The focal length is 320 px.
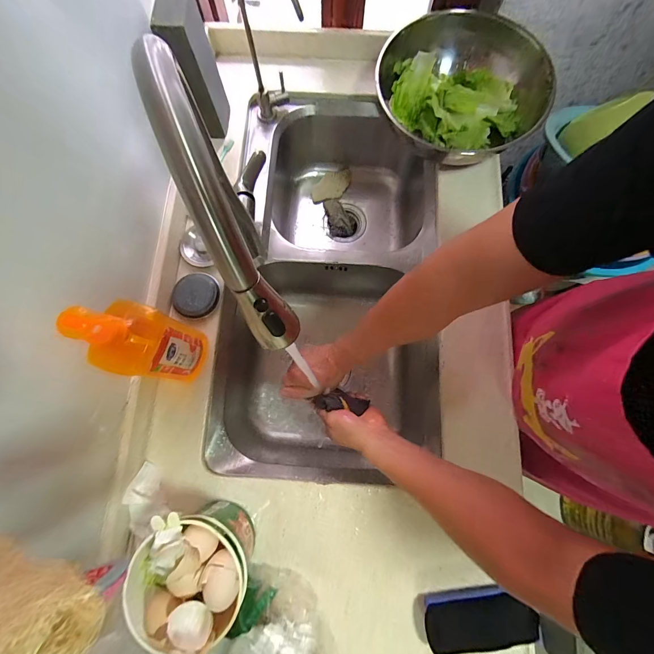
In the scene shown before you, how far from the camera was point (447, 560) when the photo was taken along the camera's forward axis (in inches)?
18.65

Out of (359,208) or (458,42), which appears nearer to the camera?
(458,42)

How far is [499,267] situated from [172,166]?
12.44 inches

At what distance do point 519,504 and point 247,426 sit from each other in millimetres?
516

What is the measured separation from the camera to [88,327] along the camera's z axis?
0.313m

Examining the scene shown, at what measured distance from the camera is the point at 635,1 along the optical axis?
0.596 m

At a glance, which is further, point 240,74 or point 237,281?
point 240,74

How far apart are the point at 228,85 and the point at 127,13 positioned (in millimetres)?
220

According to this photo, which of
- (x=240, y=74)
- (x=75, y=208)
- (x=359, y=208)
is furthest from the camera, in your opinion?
(x=359, y=208)

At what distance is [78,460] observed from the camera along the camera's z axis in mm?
397

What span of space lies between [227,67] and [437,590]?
41.16 inches

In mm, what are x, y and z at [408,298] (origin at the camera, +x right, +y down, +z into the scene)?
(103, -36, 401)

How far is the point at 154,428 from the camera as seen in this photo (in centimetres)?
51.8

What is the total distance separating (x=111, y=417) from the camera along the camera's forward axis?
1.489 ft

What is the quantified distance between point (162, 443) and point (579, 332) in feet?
1.916

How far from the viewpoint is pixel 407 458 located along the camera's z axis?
0.423 metres

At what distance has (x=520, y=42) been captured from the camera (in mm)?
588

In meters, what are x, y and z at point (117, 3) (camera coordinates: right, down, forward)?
(-0.419, -0.648, 0.633)

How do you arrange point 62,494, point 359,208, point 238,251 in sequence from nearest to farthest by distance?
point 238,251 → point 62,494 → point 359,208

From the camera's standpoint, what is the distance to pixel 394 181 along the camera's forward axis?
0.813 m

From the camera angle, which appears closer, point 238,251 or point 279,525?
point 238,251

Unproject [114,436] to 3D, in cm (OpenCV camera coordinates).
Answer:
(-30.9, 15.9, 46.0)

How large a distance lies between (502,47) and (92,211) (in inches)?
32.43
